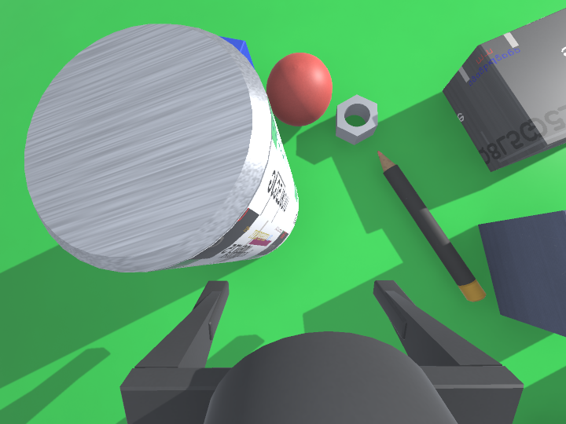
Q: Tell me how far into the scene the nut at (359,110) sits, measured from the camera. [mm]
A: 165mm
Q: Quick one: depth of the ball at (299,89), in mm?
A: 137mm
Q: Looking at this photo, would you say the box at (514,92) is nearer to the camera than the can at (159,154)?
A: nope
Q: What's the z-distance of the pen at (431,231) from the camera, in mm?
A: 144mm
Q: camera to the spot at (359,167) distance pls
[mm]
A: 165mm
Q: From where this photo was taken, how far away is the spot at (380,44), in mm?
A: 178mm
